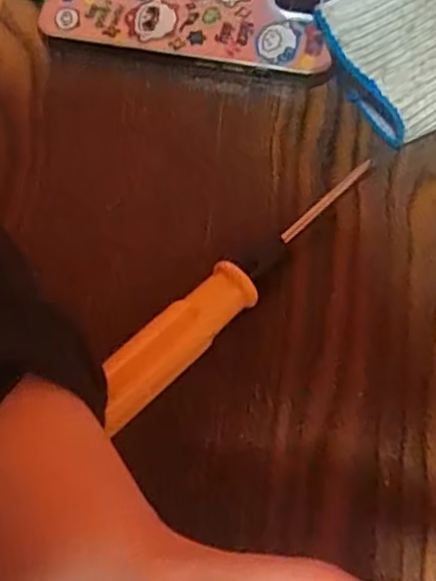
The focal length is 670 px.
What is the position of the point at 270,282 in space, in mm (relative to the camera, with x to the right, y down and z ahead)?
(20, -4, 262)

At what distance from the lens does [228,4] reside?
0.311 meters

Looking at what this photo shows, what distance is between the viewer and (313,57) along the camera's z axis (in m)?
0.300

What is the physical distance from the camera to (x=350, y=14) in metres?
0.263

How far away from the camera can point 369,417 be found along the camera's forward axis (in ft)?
0.794

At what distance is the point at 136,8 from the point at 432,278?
185mm

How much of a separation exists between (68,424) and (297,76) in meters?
0.196

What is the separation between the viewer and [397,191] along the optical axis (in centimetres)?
28.2

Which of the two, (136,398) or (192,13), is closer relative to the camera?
(136,398)

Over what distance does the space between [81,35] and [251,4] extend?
0.083 m

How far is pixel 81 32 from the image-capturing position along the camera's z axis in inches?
11.98

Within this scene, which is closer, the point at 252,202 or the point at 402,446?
the point at 402,446

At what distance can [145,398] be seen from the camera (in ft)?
0.763

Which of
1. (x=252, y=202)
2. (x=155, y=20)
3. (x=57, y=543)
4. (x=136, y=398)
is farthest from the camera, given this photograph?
(x=155, y=20)

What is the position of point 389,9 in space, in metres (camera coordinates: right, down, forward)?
(0.069, -0.113, 0.261)

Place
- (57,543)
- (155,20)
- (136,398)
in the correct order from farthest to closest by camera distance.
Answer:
1. (155,20)
2. (136,398)
3. (57,543)

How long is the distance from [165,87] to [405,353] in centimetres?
15.9

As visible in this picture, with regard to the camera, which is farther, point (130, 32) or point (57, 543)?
point (130, 32)

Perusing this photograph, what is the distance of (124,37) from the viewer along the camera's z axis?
0.994 ft

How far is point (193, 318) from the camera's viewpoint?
236mm

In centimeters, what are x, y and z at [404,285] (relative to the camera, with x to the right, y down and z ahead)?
(7.2, -0.3, 26.4)

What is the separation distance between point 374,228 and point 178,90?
11.0 centimetres
